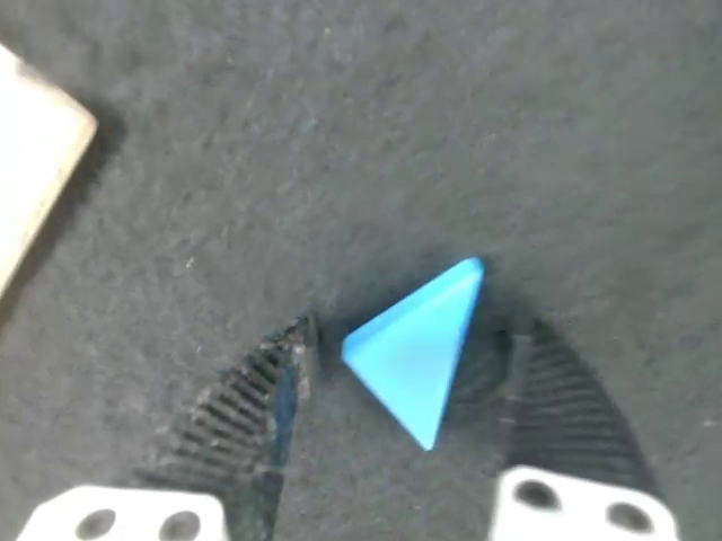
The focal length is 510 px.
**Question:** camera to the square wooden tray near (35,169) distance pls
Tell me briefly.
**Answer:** Close to 9.8 centimetres.

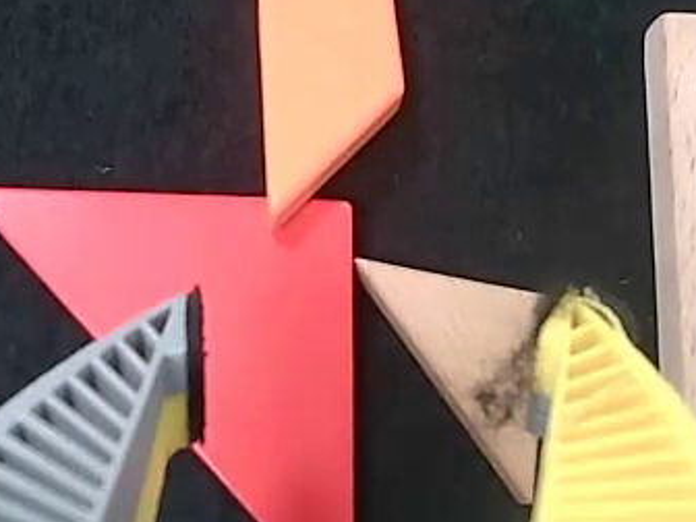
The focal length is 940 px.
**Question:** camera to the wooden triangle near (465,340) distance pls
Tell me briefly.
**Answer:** Close to 17.0 centimetres.

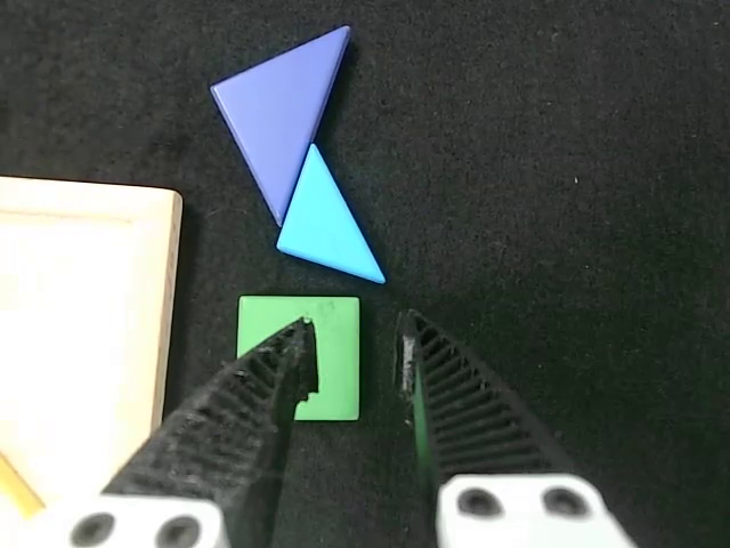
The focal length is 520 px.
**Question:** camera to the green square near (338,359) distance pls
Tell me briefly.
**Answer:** Close to 15.4 centimetres.

